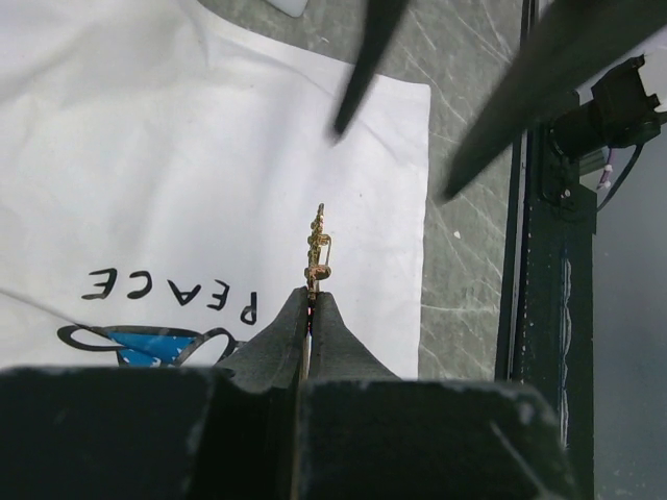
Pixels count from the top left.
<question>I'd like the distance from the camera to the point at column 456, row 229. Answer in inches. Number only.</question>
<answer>18.4</answer>
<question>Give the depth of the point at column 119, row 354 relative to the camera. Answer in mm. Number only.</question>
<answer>287</answer>
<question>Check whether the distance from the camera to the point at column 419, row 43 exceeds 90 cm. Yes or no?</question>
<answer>no</answer>
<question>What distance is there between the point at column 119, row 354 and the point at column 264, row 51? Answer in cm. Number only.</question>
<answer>31.0</answer>
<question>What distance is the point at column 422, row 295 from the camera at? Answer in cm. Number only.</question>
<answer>43.0</answer>
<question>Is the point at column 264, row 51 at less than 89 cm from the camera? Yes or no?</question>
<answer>yes</answer>
